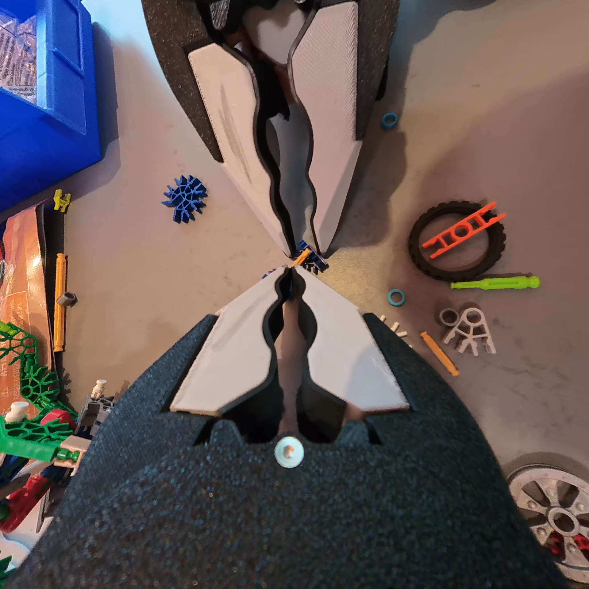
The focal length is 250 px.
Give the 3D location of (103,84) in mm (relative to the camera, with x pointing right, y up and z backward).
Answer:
(-191, 210, -247)

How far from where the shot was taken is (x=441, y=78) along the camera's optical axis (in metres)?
0.154

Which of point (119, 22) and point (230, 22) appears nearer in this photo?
point (230, 22)

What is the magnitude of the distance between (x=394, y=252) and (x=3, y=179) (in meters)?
0.340

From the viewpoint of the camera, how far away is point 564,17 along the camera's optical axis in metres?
0.139

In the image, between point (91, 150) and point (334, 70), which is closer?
point (334, 70)

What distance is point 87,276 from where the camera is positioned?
0.214 m

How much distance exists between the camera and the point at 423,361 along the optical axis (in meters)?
0.076

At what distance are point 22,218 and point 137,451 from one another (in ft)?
0.921

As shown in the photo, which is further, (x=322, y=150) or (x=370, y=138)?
(x=370, y=138)

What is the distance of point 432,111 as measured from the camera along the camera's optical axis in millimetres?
153

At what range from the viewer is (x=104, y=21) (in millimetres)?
262

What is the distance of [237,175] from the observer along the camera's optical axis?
125 mm

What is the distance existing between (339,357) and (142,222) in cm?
20.6

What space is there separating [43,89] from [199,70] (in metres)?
0.174

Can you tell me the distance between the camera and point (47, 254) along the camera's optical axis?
0.233m

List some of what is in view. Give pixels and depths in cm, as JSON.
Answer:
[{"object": "loose blue connector", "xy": [184, 197], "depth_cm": 19.2}, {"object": "orange rod", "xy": [301, 256], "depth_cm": 15.4}, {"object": "orange connector", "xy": [462, 231], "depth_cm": 13.8}, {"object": "blue bin", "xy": [41, 95], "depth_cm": 18.1}, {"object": "green rod", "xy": [496, 282], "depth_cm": 12.5}]

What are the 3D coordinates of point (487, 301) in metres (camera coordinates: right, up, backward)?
(0.102, -0.003, -0.130)
